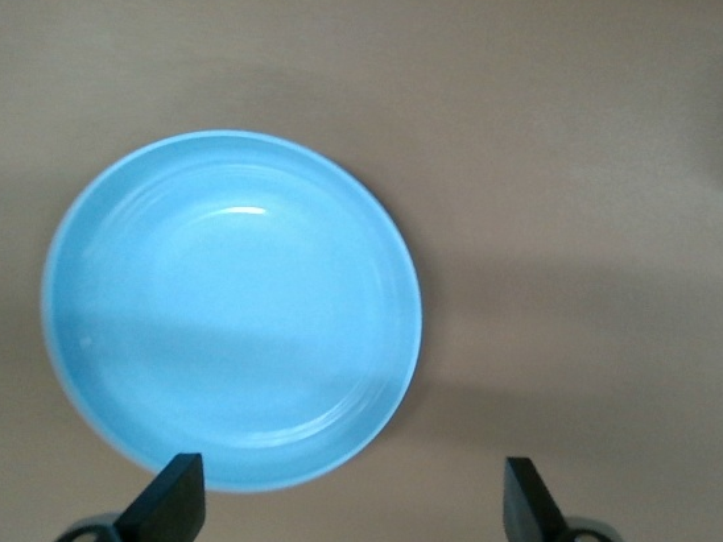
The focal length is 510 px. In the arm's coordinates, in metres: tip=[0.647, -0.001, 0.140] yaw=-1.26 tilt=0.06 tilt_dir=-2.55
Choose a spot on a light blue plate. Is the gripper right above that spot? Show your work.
Light blue plate: at (232, 301)
Where the gripper would land: (367, 350)
Error right in the image ≈ -0.074 m
Error up in the image ≈ 0.029 m
Image right, in the arm's axes = (cos(yaw), sin(yaw)) = (cos(-1.26), sin(-1.26)) = (0.306, -0.952)
Image up, in the arm's axes = (-sin(yaw), cos(yaw)) = (0.952, 0.306)
Move = error right × image right + error up × image up = -0.074 × (0.306, -0.952) + 0.029 × (0.952, 0.306) = (0.005, 0.079) m
Target = tip + move = (0.647, -0.001) + (0.005, 0.079) = (0.652, 0.078) m
Length of the move = √(0.005² + 0.079²) = 0.079 m
Lined up (within 0.02 m)? 0.079 ≥ 0.02, so no
